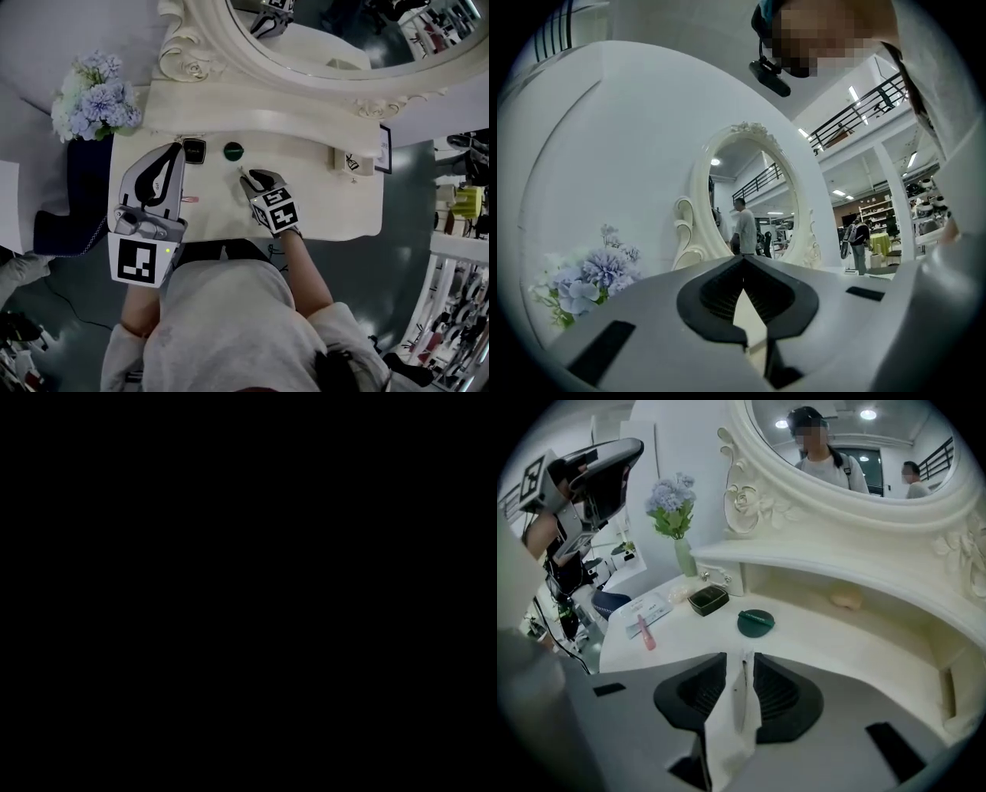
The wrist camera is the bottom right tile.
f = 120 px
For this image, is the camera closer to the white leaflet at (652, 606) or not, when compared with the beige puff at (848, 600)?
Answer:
no
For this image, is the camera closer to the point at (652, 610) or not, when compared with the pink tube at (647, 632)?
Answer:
no
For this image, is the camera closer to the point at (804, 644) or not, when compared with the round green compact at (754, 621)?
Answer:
yes
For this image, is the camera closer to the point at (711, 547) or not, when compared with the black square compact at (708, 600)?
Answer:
no
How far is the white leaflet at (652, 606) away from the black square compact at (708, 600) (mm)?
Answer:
approximately 152 millimetres
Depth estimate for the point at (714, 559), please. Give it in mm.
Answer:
approximately 228 millimetres
